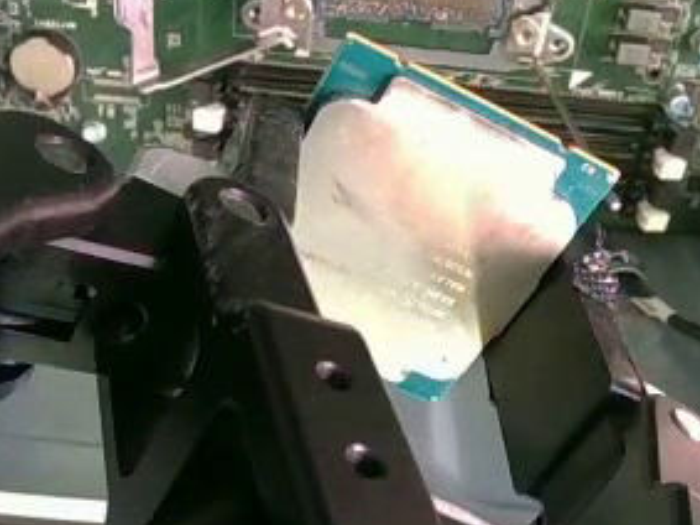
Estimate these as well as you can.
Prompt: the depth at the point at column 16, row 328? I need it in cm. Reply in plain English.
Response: Close to 10.7cm.

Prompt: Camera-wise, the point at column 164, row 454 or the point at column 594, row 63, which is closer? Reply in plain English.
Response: The point at column 164, row 454, by the look of it.

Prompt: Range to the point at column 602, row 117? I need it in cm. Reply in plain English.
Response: Its depth is about 31.8cm.

